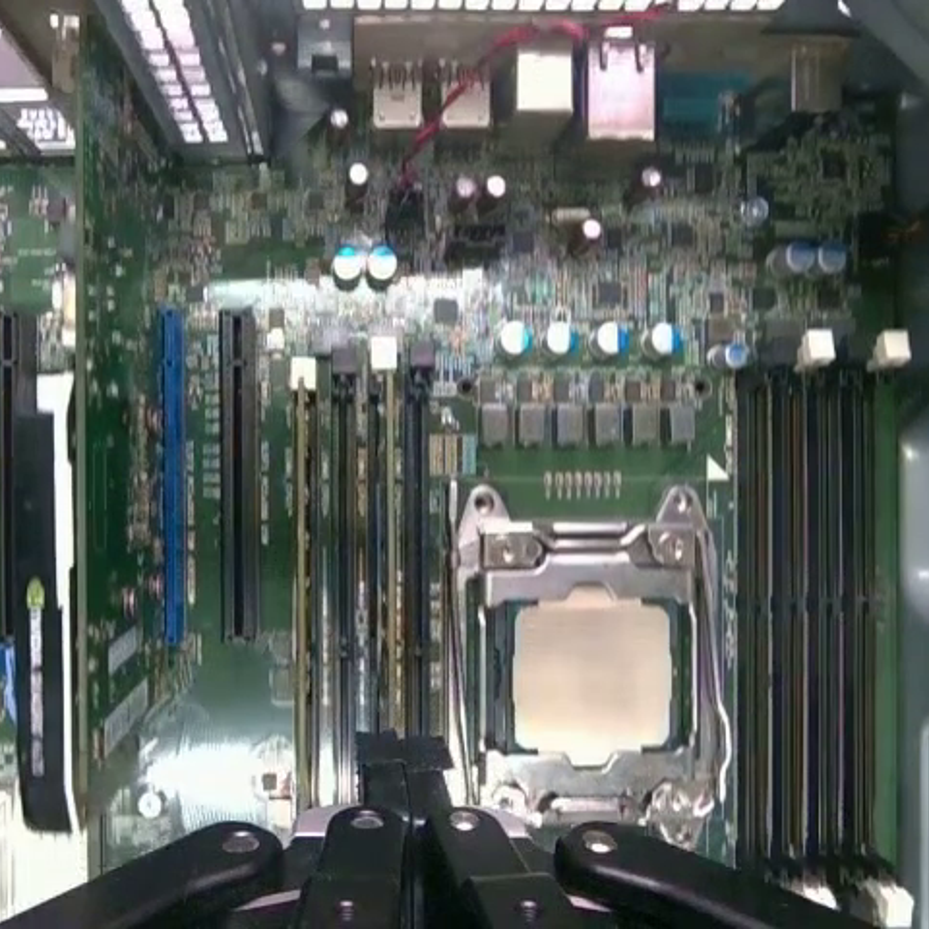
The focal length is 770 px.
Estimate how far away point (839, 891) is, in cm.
20.1
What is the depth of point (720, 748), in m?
0.212
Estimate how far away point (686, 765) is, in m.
0.210
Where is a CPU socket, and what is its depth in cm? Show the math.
Pixel: (589, 715)
Opposite edges: (448, 665), (720, 665)
Span in the image = 720 − 448 = 272 px
Real span ≈ 7.6 cm
Distance from the camera = focal length × real span / span in the image = 770 × 7.6 / 272 = 21.5 cm
